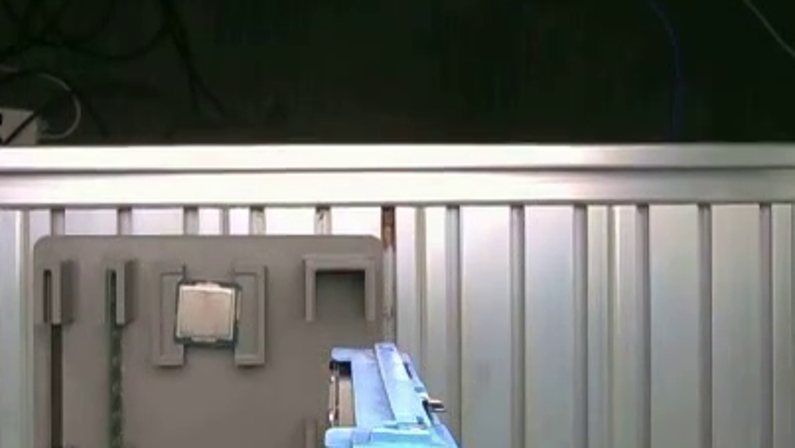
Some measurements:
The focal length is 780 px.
Jaw opening for the square silver processor chip @ 206,318?
=> 35 millimetres
Report the depth value at the square silver processor chip @ 206,318.
=> 449 millimetres
